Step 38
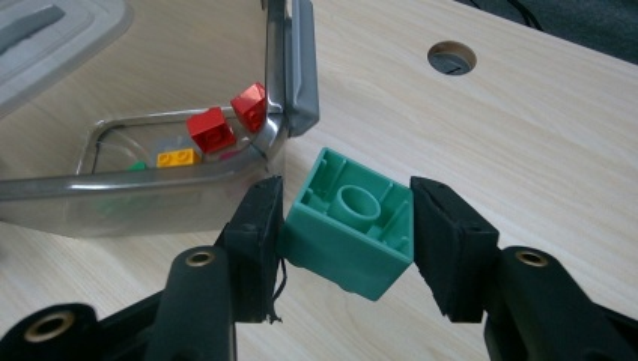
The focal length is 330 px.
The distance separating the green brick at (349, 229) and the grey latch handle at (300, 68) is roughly 11.6 cm.
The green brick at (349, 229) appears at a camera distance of 8.3 cm.
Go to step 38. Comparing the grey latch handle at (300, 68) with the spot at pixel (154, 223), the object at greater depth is the spot at pixel (154, 223).
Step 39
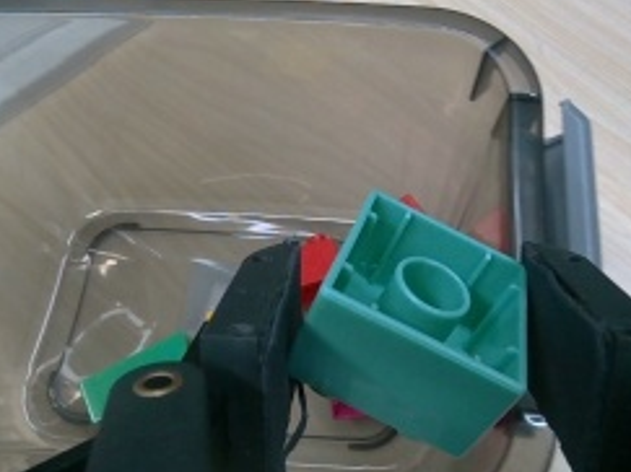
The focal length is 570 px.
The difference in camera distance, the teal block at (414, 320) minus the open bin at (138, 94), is -15.2 cm.
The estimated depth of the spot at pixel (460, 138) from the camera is 21.7 cm.
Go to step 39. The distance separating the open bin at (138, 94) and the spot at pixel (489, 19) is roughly 22.7 cm.
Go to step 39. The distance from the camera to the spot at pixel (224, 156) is 27.6 cm.
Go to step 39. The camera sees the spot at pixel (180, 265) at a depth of 30.1 cm.
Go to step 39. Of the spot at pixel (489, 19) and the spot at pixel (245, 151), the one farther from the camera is the spot at pixel (489, 19).
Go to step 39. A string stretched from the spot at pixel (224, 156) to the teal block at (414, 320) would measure 20.3 cm.
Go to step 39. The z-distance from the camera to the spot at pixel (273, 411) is 7.8 cm.
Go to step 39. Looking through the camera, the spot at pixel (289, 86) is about 22.3 cm away.
